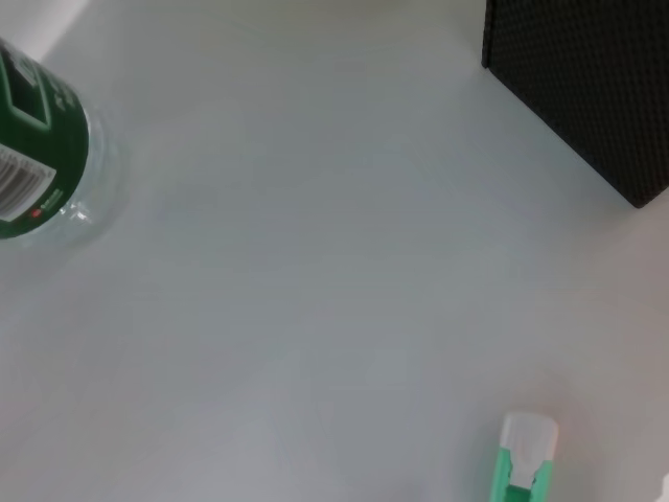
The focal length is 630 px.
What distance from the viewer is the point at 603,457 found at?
0.188 metres

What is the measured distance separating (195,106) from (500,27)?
10.9 cm

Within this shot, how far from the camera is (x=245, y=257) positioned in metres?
0.216

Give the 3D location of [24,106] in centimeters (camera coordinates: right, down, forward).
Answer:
(-8.3, -3.8, 16.7)

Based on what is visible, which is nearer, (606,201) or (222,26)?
(606,201)

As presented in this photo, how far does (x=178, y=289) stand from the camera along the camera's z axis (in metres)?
0.218

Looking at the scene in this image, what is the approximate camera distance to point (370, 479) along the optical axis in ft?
0.648

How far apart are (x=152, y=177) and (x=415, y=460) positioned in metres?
0.132

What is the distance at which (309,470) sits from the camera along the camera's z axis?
20.1cm

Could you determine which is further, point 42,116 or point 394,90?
point 394,90

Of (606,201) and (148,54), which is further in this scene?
(148,54)

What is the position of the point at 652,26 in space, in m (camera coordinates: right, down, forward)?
(0.060, -0.043, 0.122)

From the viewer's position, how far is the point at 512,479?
18.2cm

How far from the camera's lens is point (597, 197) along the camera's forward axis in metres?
0.200

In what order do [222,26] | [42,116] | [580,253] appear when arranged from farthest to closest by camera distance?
[222,26] → [580,253] → [42,116]

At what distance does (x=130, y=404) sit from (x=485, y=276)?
0.125 metres

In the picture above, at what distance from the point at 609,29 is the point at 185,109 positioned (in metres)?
0.147

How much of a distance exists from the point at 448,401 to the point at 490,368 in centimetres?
1.6

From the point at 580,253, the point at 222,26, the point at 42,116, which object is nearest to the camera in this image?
the point at 42,116

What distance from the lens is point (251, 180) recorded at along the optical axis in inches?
8.67

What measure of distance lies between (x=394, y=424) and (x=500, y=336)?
0.043m

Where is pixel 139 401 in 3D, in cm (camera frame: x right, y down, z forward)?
(-6.8, 5.0, 21.4)

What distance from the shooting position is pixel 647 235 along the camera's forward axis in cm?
19.5
